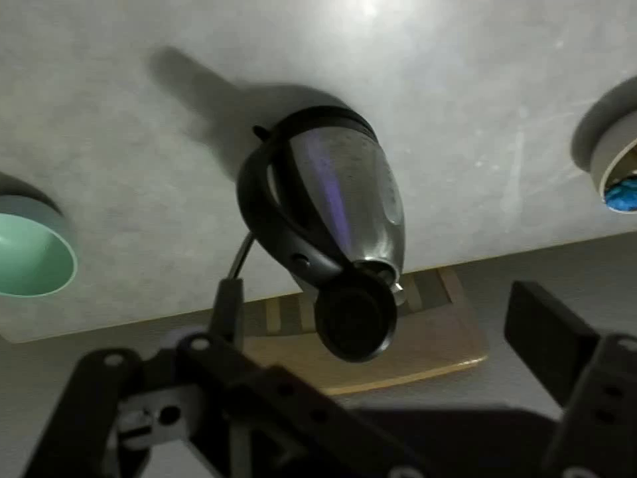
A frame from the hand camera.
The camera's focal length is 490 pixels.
Tell me how far into the scene the point at <216, 287> sits, measured from the camera. [mm]
About 794 millimeters
how much further is the point at <631, 226> than the point at <44, 139> from the cam
[mm]
About 283 millimeters
Please tell me the depth of the point at <581, 436> as seen from the camera. [mm]
About 80 millimeters
Looking at this photo, what's the depth of the point at <162, 208> in mm?
About 659 millimeters
